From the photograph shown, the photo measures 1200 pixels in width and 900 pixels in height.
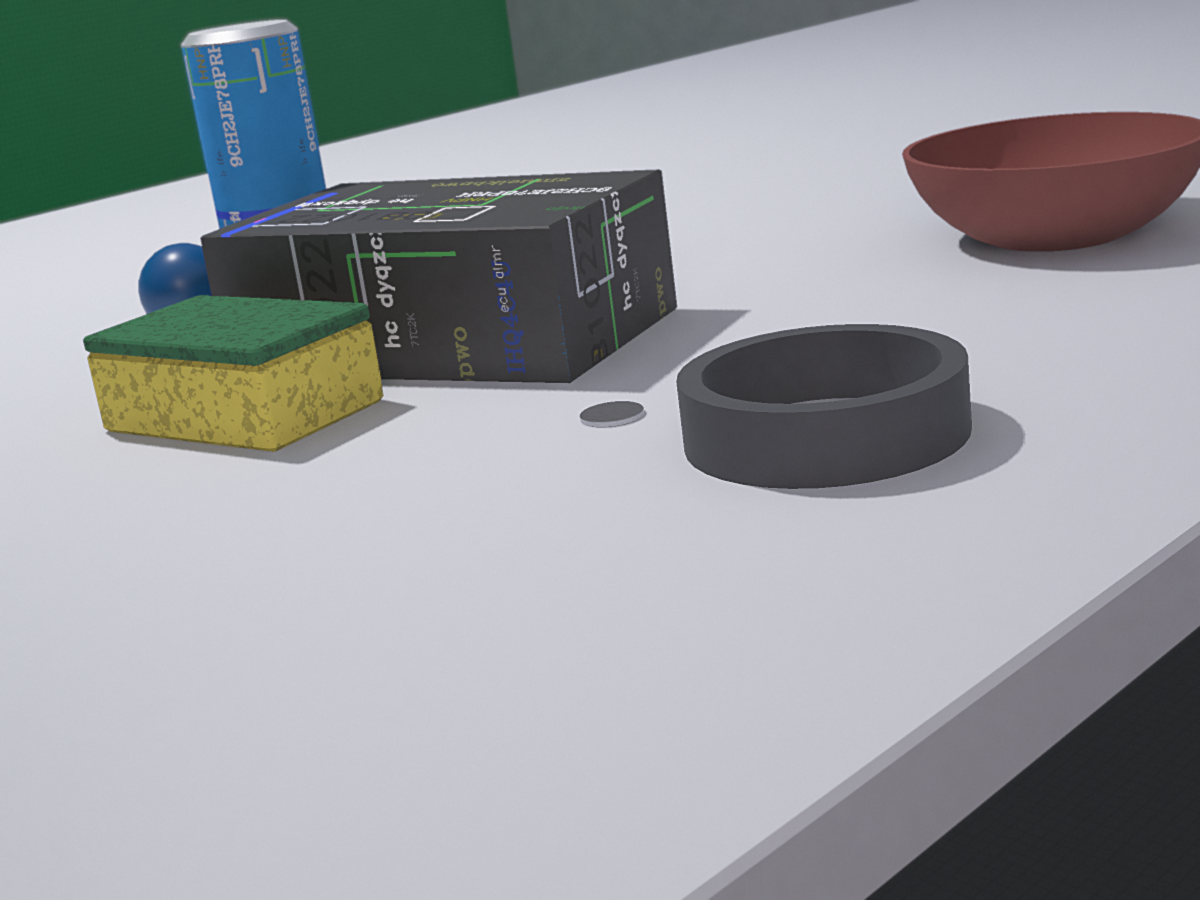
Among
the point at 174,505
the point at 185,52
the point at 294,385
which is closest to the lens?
the point at 174,505

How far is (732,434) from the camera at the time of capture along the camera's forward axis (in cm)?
49.1

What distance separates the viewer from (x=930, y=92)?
1.20 meters

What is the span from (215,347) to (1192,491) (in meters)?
0.33

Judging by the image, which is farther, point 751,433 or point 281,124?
point 281,124

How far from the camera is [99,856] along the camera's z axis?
34.0 centimetres

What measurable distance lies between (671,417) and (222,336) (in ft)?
0.55

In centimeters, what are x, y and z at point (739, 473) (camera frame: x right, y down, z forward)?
(4.2, 0.7, 49.4)

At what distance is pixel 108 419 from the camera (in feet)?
2.06

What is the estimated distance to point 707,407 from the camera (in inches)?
19.54

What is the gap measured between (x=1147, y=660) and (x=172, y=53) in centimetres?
356.3

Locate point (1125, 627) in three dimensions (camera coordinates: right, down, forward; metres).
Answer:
(0.130, 0.044, 0.404)

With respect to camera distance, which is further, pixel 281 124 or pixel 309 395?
pixel 281 124

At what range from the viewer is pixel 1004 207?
685 mm

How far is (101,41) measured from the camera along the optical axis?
3.52m

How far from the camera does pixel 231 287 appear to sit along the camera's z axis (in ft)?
2.21

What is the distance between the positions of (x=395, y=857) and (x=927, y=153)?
0.53m
